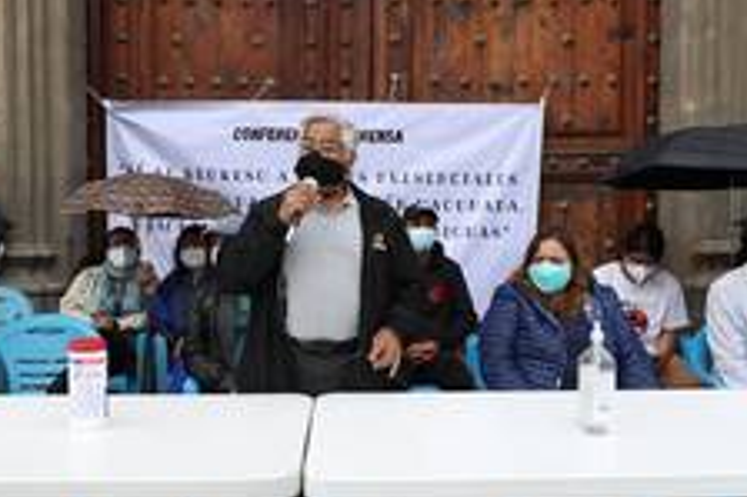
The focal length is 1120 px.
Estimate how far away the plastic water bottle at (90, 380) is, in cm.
304.5
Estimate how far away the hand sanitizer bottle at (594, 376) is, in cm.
300.4
